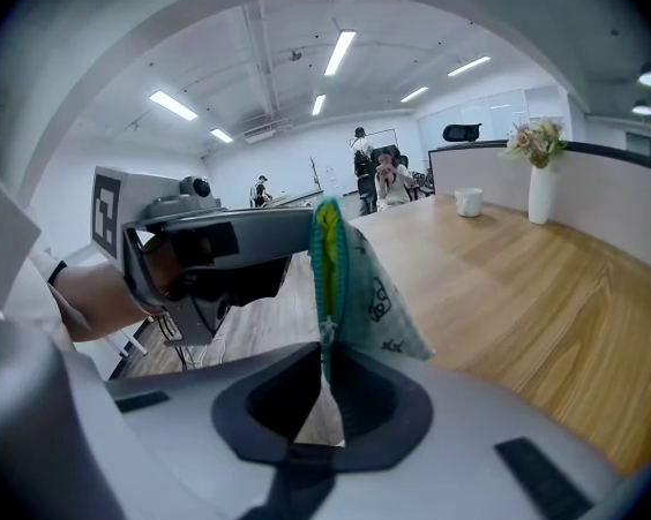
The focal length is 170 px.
1. Looking at this photo, what's the depth of the point at (472, 253)?
a. 34.0 cm b. 56.4 cm
a. 34.0 cm
2. Looking at this photo, would you say the point at (251, 343) is nearer to the camera than the teal zipper pouch near (371, 300)?
a. No b. Yes
a. No
3. closer one? the point at (427, 241) / the point at (264, 125)
a. the point at (264, 125) b. the point at (427, 241)
b. the point at (427, 241)
4. Compute the norm of the vector from the point at (264, 125) to the teal zipper pouch near (371, 300).
a. 592.7 cm b. 952.0 cm
a. 592.7 cm
